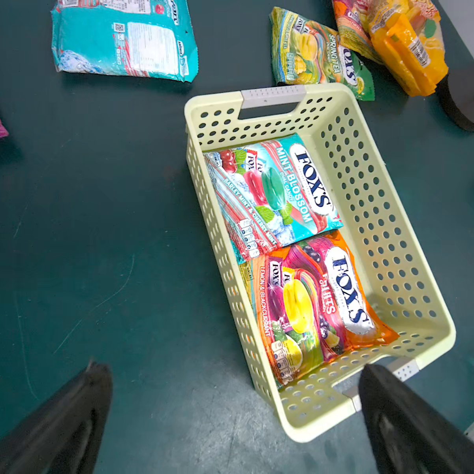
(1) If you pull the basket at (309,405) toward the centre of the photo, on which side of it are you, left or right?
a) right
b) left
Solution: b) left
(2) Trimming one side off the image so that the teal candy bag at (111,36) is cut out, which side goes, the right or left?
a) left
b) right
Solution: a) left
